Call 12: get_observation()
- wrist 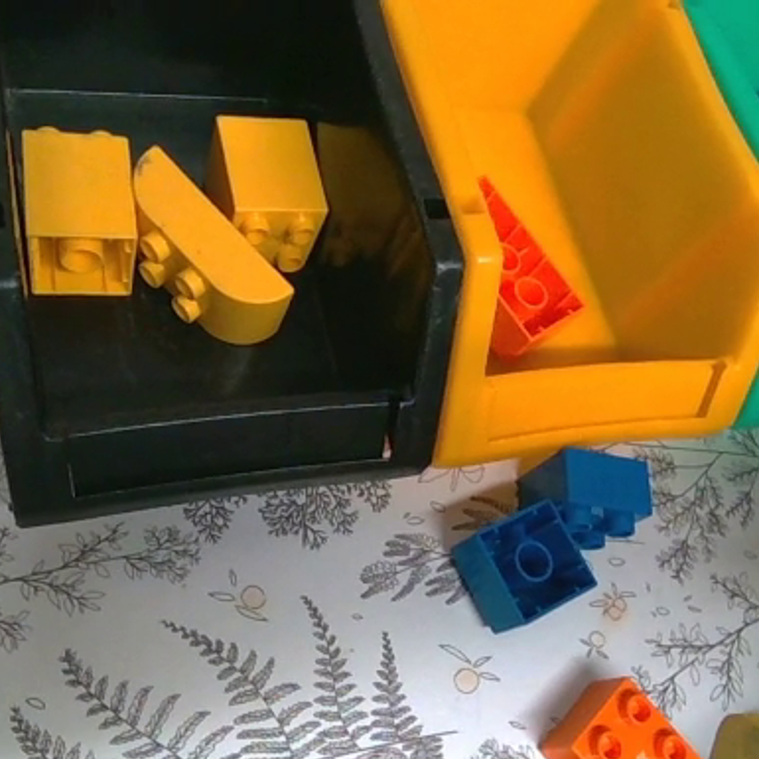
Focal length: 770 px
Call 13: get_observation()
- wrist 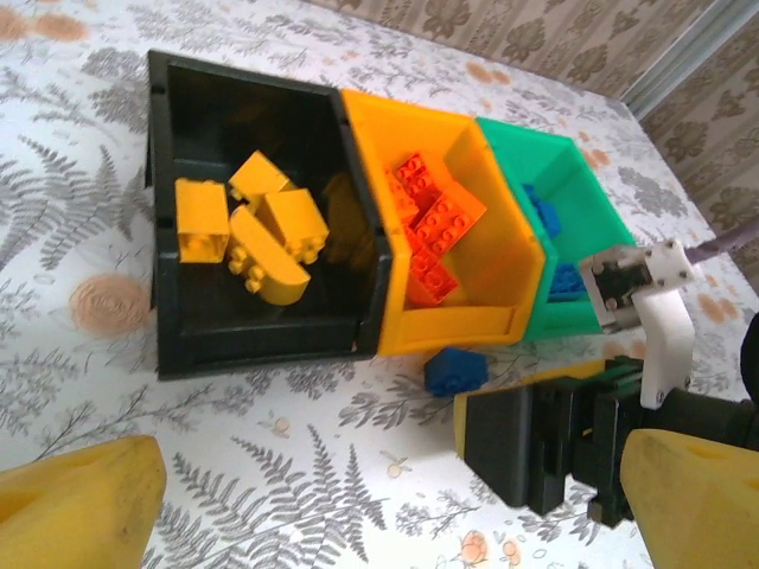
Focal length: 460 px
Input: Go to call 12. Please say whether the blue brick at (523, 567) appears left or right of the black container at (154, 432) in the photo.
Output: Right
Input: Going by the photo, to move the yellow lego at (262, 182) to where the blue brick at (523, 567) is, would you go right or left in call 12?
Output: Right
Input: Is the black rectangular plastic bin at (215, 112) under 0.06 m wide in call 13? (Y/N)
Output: N
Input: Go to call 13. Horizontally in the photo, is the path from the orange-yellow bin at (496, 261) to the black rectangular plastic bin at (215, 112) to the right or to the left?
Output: Left
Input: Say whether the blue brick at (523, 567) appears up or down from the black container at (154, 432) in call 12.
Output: Down
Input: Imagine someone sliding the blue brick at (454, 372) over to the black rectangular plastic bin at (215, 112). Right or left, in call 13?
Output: Left
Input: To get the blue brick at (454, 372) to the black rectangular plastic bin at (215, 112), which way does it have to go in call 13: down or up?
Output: Up
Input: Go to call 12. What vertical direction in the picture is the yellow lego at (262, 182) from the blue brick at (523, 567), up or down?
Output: Up
